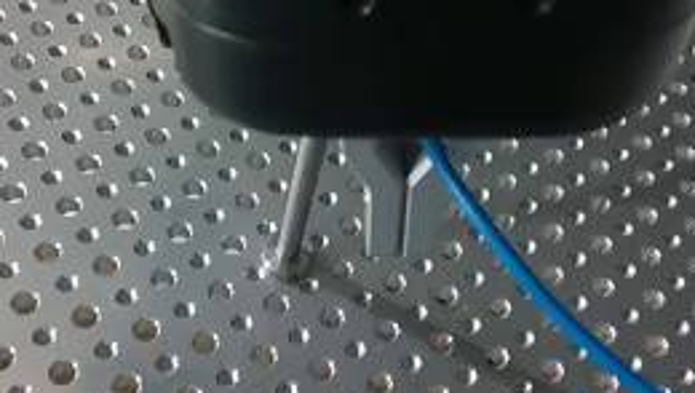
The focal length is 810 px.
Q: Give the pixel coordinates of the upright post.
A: (298, 204)
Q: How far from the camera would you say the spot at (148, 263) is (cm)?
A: 28.4cm
